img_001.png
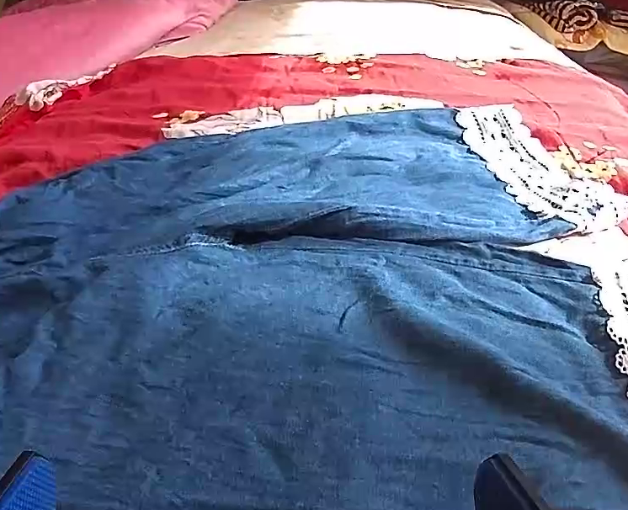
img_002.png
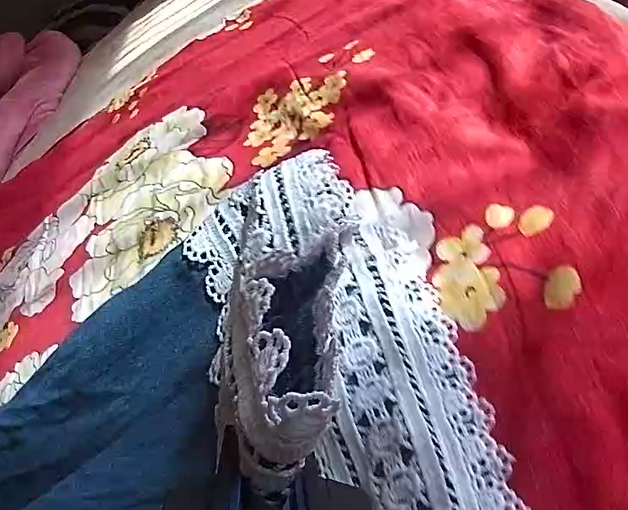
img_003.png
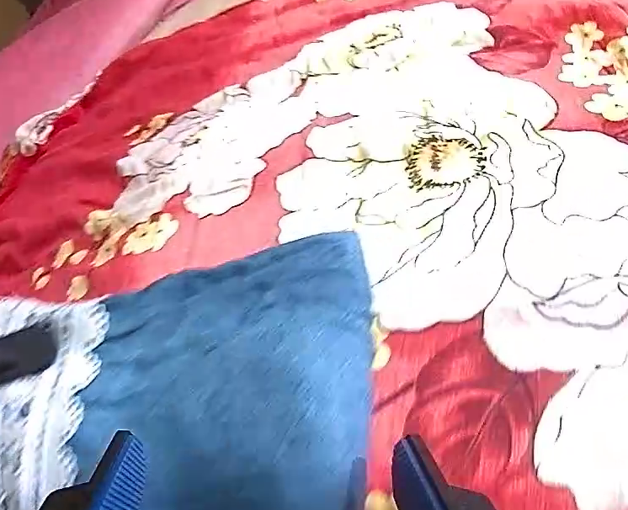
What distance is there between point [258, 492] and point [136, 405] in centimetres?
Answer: The distance separating point [258, 492] and point [136, 405] is roughly 5.7 cm.
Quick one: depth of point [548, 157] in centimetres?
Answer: Point [548, 157] has a depth from the camera of 21.2 cm.
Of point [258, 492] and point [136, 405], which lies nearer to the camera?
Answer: Of the two, point [258, 492] and point [136, 405], the one nearest the camera is point [258, 492].
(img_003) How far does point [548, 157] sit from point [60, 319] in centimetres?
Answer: Between point [60, 319] and point [548, 157], the distance is 22.3 cm.
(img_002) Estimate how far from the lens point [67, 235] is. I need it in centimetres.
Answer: Point [67, 235] appears at a camera distance of 43.2 cm.
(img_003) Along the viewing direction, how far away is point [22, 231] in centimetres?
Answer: Point [22, 231] has a depth from the camera of 38.8 cm.
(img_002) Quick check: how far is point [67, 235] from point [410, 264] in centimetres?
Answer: Between point [67, 235] and point [410, 264], the distance is 33.8 cm.
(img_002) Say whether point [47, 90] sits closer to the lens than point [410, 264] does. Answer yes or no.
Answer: no
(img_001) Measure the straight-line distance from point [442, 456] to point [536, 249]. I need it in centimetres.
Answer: The distance from point [442, 456] to point [536, 249] is 17.4 cm.
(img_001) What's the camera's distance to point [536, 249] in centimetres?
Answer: The picture puts point [536, 249] at a depth of 31.1 cm.
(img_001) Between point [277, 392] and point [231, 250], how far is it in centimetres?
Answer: From point [231, 250] to point [277, 392] it is 11.0 cm.
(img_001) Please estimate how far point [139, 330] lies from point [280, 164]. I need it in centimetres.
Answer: Point [280, 164] lies at a distance from point [139, 330] of about 19.0 cm.
